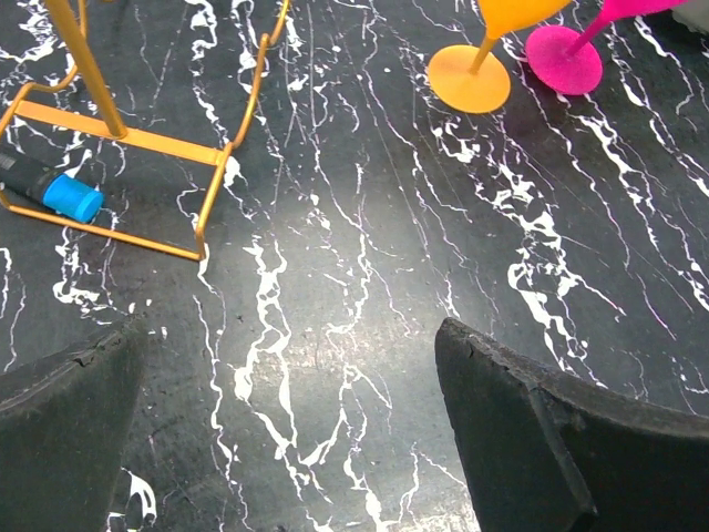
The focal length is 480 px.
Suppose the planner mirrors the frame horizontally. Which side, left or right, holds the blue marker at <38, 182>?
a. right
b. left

a.

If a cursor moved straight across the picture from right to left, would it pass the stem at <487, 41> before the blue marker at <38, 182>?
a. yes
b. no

a.

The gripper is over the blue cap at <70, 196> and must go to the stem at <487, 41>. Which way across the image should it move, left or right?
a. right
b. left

a.

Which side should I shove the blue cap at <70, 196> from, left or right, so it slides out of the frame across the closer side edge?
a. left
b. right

b.

